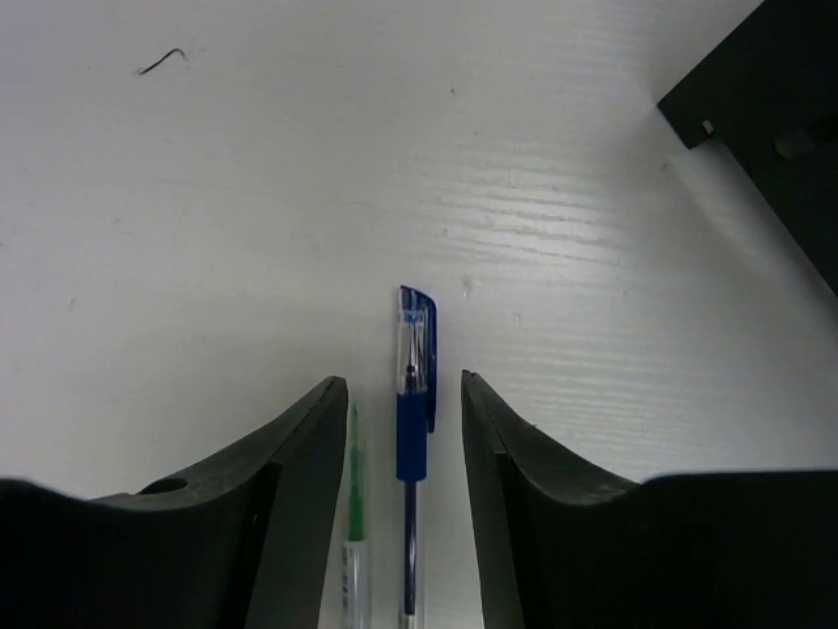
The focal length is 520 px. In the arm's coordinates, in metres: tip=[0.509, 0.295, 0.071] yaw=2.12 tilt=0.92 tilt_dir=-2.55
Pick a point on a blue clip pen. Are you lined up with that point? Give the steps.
Blue clip pen: at (417, 308)
Where the gripper would land if lowered vertically: (412, 378)
Offset right in the picture ≈ 0.002 m
Offset up in the picture ≈ 0.025 m
Picture right, in the arm's axes = (cos(yaw), sin(yaw)) = (cos(2.12), sin(2.12)) = (-0.522, 0.853)
Picture up, in the arm's axes = (-sin(yaw), cos(yaw)) = (-0.853, -0.522)
Move = offset right × picture right + offset up × picture up = 0.002 × (-0.522, 0.853) + 0.025 × (-0.853, -0.522) = (-0.022, -0.011) m
Goal = tip + move = (0.509, 0.295) + (-0.022, -0.011) = (0.487, 0.284) m
Distance to move = √((-0.022)² + (-0.011)²) = 0.025 m
Lined up (within 0.02 m)? 0.025 ≥ 0.02, so no
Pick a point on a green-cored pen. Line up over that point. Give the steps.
Green-cored pen: at (356, 547)
Where the gripper would land if lowered vertically: (412, 378)
Offset right in the picture ≈ -0.021 m
Offset up in the picture ≈ -0.060 m
Picture right, in the arm's axes = (cos(yaw), sin(yaw)) = (cos(2.12), sin(2.12)) = (-0.522, 0.853)
Picture up, in the arm's axes = (-sin(yaw), cos(yaw)) = (-0.853, -0.522)
Move = offset right × picture right + offset up × picture up = -0.021 × (-0.522, 0.853) + (-0.060) × (-0.853, -0.522) = (0.062, 0.013) m
Goal = tip + move = (0.509, 0.295) + (0.062, 0.013) = (0.571, 0.308) m
Distance to move = √(0.062² + 0.013²) = 0.063 m
Lined up already (within 0.02 m)? 0.063 ≥ 0.02, so no
